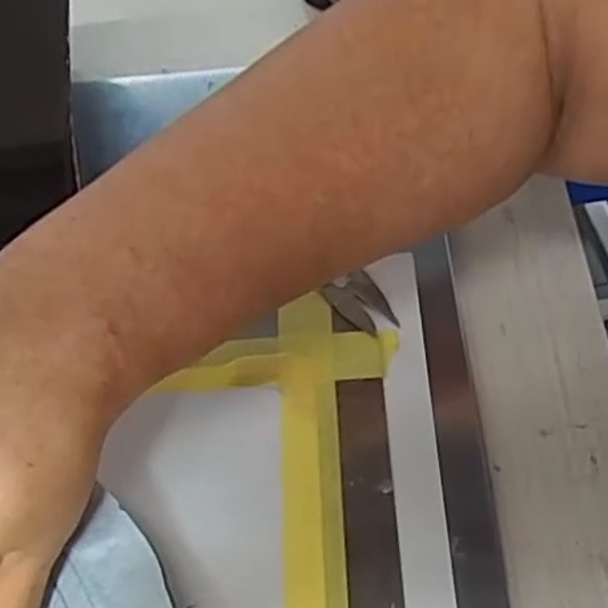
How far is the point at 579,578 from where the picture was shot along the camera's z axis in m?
0.27

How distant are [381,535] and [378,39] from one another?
0.18 metres

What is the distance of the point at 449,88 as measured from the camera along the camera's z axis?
0.25 metres

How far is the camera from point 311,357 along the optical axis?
0.33 m

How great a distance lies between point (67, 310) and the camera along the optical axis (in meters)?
0.23

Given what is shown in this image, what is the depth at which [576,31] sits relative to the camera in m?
0.25

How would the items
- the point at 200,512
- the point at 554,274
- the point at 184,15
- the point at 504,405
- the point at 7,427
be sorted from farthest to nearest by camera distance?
the point at 184,15, the point at 554,274, the point at 504,405, the point at 200,512, the point at 7,427

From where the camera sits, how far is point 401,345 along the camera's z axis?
332mm

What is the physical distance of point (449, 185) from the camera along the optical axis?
26.2cm

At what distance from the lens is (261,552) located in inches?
10.98

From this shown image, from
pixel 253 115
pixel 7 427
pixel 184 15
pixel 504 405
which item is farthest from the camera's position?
pixel 184 15

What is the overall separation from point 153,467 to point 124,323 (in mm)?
99

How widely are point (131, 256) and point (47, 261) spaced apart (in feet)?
0.09

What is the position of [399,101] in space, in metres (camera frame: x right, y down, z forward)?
(0.031, -0.063, 0.248)

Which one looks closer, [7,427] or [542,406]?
[7,427]

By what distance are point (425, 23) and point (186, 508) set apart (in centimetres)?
19.5

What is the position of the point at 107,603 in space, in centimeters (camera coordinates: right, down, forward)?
(-7.1, 10.8, 26.0)

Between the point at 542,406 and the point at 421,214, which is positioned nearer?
the point at 421,214

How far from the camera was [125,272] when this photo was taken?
0.762 feet

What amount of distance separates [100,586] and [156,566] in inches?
0.93

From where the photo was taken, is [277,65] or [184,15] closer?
[277,65]

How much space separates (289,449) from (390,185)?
0.383 feet

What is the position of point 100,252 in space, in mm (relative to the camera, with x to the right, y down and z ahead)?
(-62, -15, 234)
